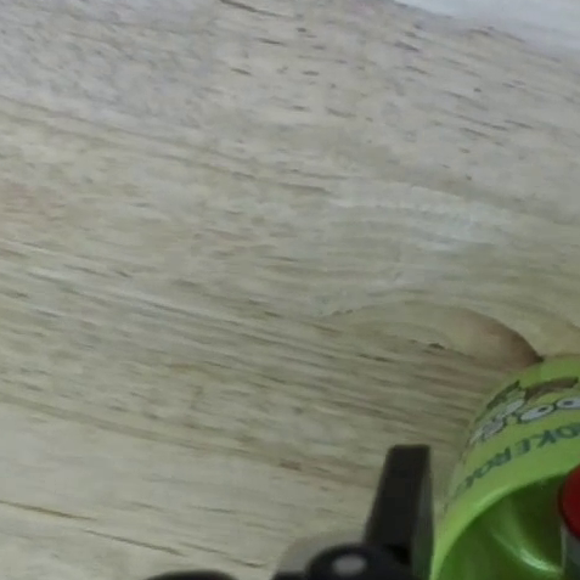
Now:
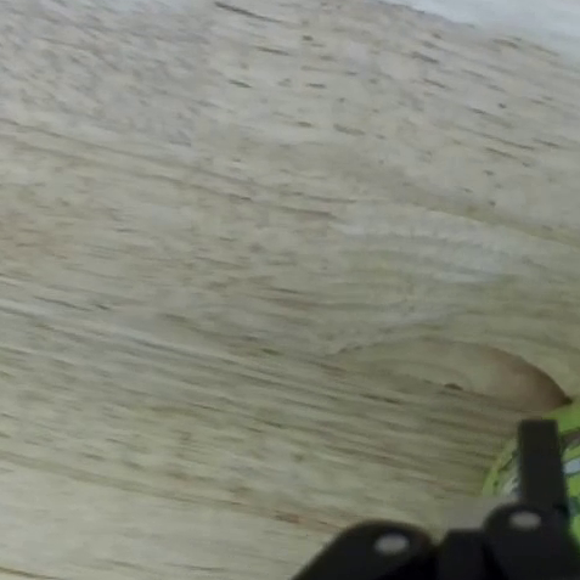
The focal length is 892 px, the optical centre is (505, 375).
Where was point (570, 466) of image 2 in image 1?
[529, 414]
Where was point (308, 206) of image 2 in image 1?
[304, 182]
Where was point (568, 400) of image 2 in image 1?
[539, 359]
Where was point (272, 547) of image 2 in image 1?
[278, 492]
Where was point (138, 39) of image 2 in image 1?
[151, 33]
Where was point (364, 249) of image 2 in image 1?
[354, 221]
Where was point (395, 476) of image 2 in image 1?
[386, 427]
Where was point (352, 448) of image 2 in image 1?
[346, 401]
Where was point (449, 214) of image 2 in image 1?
[430, 189]
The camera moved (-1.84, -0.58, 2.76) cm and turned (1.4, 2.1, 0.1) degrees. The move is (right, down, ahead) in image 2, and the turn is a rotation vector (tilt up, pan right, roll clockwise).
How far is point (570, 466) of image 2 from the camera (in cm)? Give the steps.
In image 1: (529, 414)
Lens distortion: small
Corrected for the turn = (529, 414) rotated by (-1.4, -2.1, -0.1) degrees = (496, 436)
Shift in x = 496 - 570 = -74 px
Pixels from centre = 496 - 505 = -9 px
Depth = (focal length * move right - pixels from centre * move ahead) / shift = (892 * (-1.84) - (-9) * 2.76) / (-74) = (-1641.28 - (-24.84)) / (-74) = -1616.44 / (-74) = 21.8 cm
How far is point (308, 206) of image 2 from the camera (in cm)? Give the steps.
In image 1: (304, 182)
Lens distortion: small
Corrected for the turn = (304, 182) rotated by (-1.4, -2.1, -0.1) degrees = (270, 203)
Shift in x = 270 - 308 = -38 px
Pixels from centre = 270 - 505 = -235 px
Depth = (focal length * move right - pixels from centre * move ahead) / shift = (892 * (-1.84) - (-235) * 2.76) / (-38) = (-1641.28 - (-648.6)) / (-38) = -992.68 / (-38) = 26.1 cm
